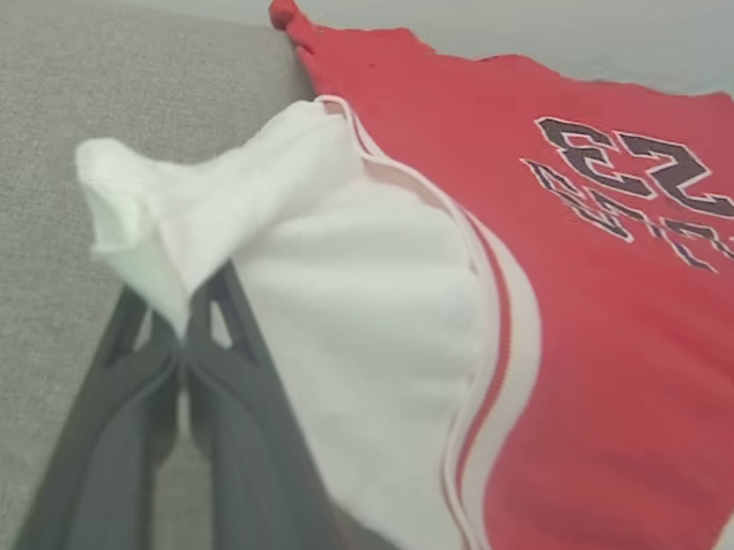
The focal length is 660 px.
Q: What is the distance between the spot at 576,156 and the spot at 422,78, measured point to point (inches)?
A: 3.8 inches
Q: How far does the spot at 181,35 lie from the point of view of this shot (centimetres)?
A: 36.6 centimetres
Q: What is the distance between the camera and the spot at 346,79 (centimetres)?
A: 36.7 centimetres
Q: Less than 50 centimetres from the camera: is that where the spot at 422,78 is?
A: yes
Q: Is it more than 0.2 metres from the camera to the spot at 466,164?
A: yes
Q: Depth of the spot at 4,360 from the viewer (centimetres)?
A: 19.4 centimetres
